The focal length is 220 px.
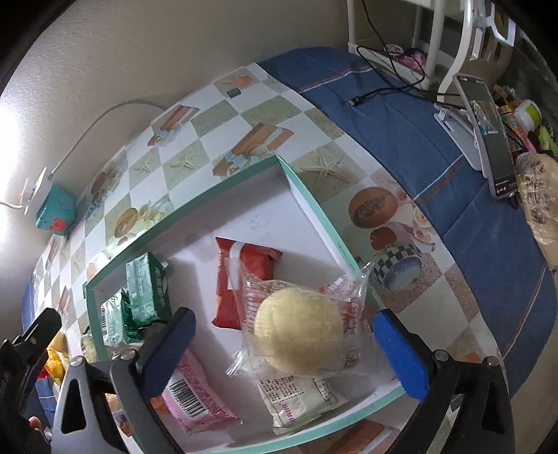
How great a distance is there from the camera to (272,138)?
22.9 centimetres

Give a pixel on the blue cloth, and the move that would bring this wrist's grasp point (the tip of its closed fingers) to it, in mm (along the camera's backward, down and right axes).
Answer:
(453, 175), offset (-52, -119, 199)

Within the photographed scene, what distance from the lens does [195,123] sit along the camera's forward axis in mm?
267

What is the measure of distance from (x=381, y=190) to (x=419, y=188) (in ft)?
0.149

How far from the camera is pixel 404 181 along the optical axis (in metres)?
0.188

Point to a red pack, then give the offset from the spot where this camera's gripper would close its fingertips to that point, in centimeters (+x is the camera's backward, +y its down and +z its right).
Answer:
[244, 276], offset (-2.3, -1.5, -2.9)

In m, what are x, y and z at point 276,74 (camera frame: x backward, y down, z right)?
(-0.279, -0.290, -0.011)

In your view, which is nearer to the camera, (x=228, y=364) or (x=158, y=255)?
(x=228, y=364)

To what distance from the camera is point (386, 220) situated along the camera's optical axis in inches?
7.11

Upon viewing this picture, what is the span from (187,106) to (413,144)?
34.6 cm

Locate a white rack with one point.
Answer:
(432,38)

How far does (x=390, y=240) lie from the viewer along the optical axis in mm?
175

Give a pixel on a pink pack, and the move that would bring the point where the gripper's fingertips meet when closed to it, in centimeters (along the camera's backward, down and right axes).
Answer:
(195, 395), offset (0.5, 7.7, -6.7)

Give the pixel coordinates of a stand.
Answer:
(463, 138)

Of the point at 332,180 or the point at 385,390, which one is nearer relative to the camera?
the point at 385,390

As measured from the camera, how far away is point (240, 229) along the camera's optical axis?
0.199 meters

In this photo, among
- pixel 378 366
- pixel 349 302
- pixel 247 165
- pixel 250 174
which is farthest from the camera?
pixel 247 165

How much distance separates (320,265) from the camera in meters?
0.177

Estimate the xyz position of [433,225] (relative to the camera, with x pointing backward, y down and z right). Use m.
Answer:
(-0.171, -0.020, 0.146)

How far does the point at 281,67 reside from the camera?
288 millimetres

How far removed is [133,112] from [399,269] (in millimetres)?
468

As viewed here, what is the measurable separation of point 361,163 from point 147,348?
231 millimetres
